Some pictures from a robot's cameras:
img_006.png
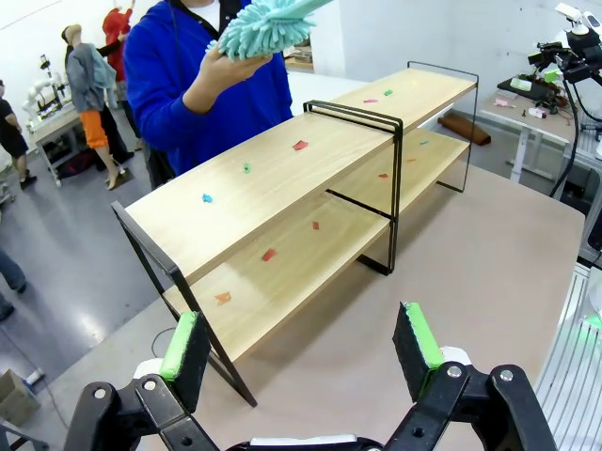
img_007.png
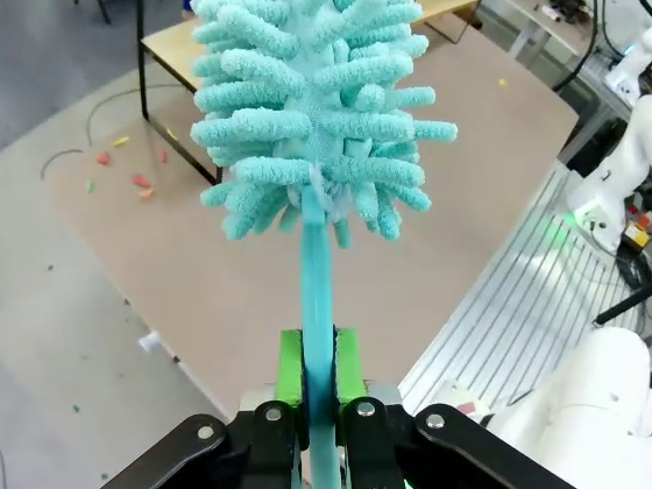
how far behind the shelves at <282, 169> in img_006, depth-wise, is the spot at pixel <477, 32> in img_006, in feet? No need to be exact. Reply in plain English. The spot at pixel <477, 32> in img_006 is 7 feet farther back.
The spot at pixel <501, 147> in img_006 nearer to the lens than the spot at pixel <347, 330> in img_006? No
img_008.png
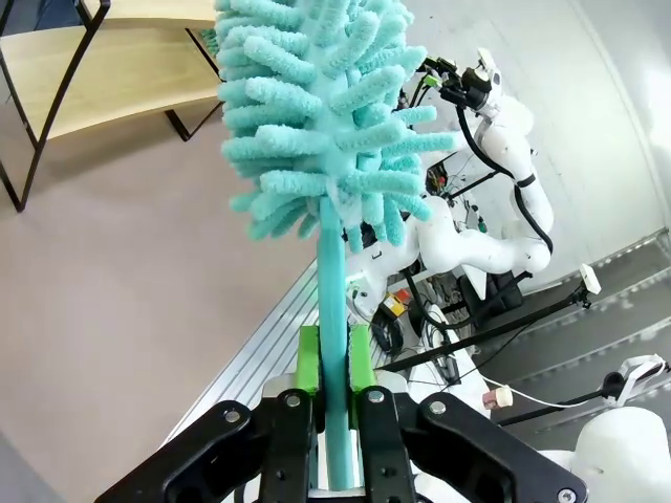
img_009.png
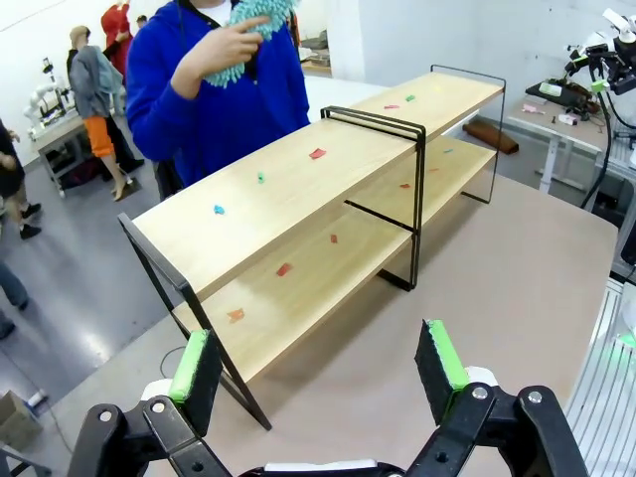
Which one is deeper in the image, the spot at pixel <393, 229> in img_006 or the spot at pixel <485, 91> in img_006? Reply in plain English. The spot at pixel <485, 91> in img_006 is further away.
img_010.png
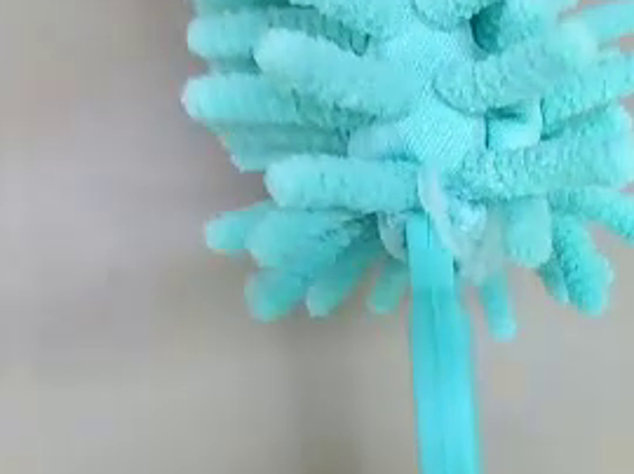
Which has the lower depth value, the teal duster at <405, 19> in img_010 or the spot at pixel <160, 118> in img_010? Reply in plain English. The teal duster at <405, 19> in img_010 is closer to the camera.
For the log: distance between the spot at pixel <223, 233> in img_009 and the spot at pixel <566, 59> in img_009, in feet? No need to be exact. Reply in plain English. It's about 11 feet.
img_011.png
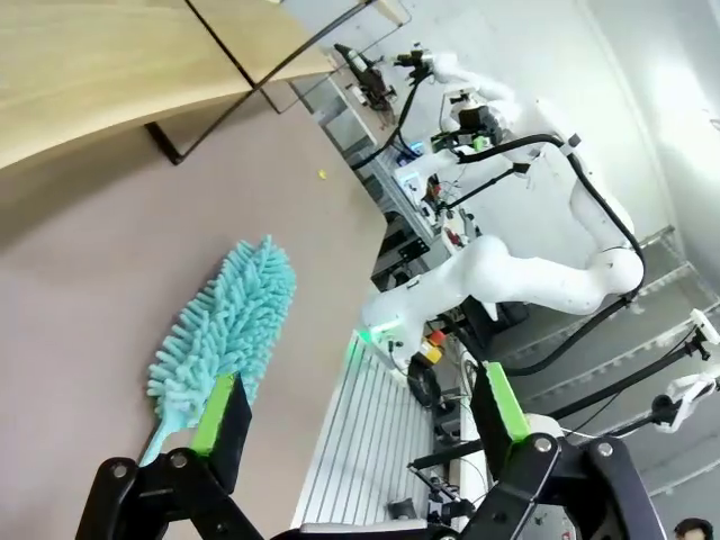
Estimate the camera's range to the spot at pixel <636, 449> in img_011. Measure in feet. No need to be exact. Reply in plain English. It's 7 feet away.
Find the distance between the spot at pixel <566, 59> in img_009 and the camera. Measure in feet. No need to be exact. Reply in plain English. 8 feet or so.
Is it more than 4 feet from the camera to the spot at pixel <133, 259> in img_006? Yes
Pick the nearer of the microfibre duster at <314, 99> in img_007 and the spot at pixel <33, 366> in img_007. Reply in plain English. The microfibre duster at <314, 99> in img_007, it seems.
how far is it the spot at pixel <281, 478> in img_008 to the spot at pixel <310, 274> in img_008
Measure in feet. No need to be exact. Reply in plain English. It comes to 3 feet.
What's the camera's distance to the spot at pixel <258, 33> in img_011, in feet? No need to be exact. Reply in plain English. 2 feet, roughly.
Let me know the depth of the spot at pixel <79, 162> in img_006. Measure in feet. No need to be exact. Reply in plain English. About 12 feet from the camera.
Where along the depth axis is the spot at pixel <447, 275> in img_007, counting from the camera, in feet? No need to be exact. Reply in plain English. It's about 2 feet away.
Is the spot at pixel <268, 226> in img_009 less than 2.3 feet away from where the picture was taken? Yes
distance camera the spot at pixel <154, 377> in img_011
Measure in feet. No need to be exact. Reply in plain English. The spot at pixel <154, 377> in img_011 sits about 1 foot away.
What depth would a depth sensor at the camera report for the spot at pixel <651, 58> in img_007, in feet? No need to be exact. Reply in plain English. Depth: 5 feet.
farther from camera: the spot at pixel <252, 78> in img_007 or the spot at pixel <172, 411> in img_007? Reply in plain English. The spot at pixel <172, 411> in img_007, by depth.
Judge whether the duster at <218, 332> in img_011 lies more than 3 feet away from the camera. No
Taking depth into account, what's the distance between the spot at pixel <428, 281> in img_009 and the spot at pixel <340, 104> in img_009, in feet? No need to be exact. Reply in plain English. I'd say 4 feet.
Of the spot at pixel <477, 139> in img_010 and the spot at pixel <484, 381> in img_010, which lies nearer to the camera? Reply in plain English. That would be the spot at pixel <477, 139> in img_010.
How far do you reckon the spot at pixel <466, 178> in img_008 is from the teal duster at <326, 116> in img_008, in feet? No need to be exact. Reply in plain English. Looks like 11 feet.
